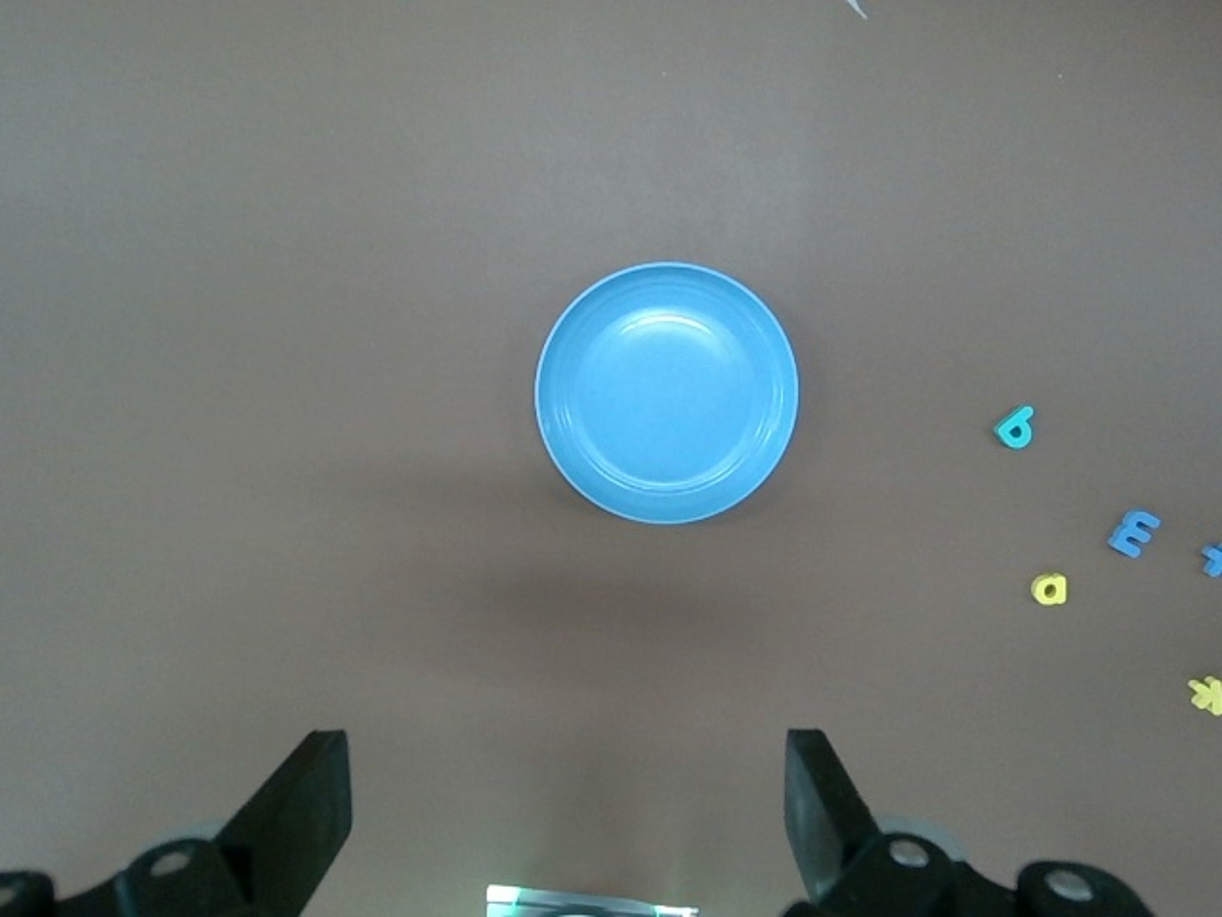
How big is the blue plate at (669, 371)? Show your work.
True size ≈ 19.6 cm
Opposite edges: (535, 392), (797, 392)
Size in pixels = 797 − 535 = 262 px
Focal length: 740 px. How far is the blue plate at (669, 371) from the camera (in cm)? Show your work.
Distance from the camera = focal length × true size ÷ size in pixels = 740 × 19.6 ÷ 262 = 55.4 cm
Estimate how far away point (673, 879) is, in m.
0.66
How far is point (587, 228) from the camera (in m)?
0.56
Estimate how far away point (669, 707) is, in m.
0.63
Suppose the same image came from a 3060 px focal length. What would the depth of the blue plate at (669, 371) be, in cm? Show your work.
Distance from the camera = focal length × true size ÷ size in pixels = 3060 × 19.6 ÷ 262 = 228.9 cm
